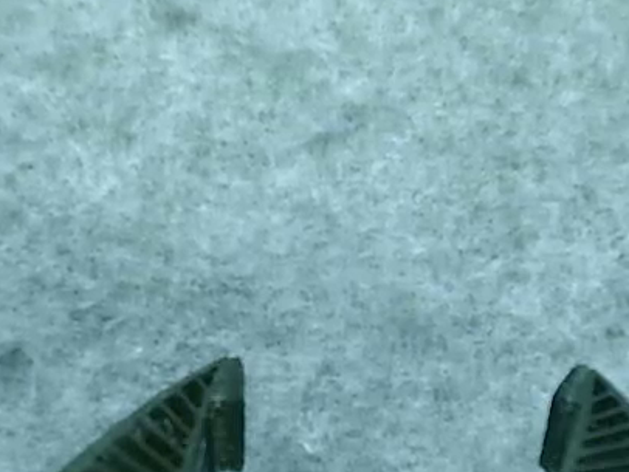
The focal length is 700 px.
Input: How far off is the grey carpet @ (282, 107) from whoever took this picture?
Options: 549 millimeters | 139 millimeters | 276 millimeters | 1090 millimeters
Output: 139 millimeters
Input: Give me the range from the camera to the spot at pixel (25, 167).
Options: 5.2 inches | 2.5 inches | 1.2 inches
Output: 5.2 inches
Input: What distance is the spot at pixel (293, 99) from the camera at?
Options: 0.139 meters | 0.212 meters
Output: 0.139 meters
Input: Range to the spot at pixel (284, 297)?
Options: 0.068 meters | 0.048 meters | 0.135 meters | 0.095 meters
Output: 0.135 meters
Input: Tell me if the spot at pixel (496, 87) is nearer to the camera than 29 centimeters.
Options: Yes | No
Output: Yes
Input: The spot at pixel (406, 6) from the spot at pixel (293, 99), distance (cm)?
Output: 3.0 centimeters
